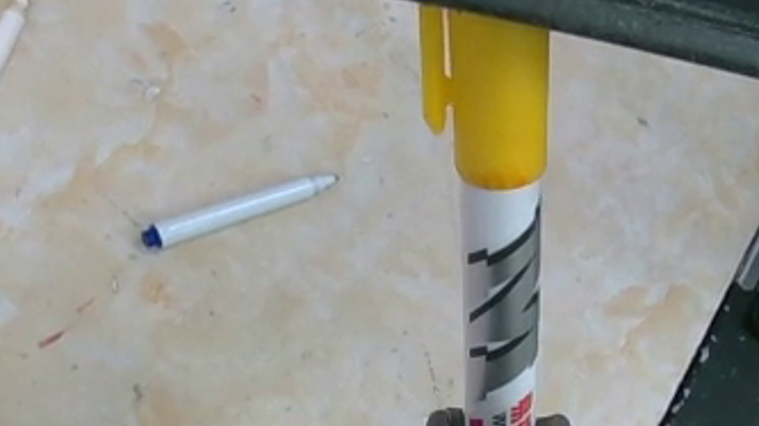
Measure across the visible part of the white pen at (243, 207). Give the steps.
Physical size ≈ 8.3 cm
Edges: (142, 241), (335, 177)
Apparent size = sqrt((335 - 142)^2 + (241 - 177)^2) = 203 px
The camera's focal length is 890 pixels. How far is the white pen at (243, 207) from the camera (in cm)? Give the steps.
Depth = focal length * physical size / apparent size = 890 * 8.3 / 203 = 36.4 cm
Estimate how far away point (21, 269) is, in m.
0.322
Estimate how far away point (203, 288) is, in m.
0.348
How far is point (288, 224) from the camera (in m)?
0.371
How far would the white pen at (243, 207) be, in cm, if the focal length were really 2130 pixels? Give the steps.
Depth = focal length * physical size / apparent size = 2130 * 8.3 / 203 = 87.1 cm
